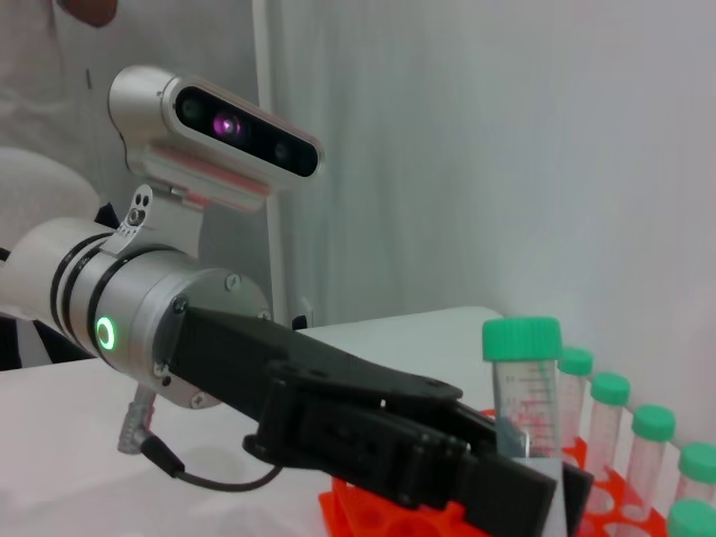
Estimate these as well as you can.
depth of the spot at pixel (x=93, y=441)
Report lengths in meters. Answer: 0.55m
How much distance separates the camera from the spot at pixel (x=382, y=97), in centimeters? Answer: 100cm
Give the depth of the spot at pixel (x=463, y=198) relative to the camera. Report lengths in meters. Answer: 0.82m
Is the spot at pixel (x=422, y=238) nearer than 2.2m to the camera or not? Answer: yes
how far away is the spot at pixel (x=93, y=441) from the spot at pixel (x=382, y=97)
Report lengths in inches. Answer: 26in
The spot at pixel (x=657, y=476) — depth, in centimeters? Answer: 37cm
